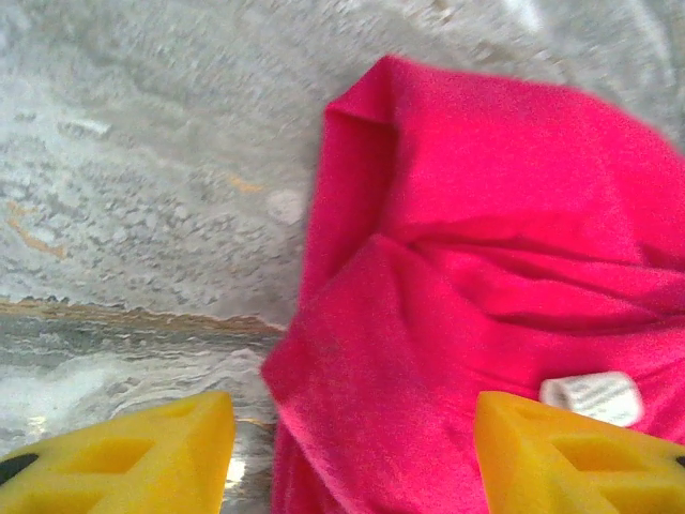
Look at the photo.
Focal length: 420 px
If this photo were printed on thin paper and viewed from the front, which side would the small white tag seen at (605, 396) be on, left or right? right
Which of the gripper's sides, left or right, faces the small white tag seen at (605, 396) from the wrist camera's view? right
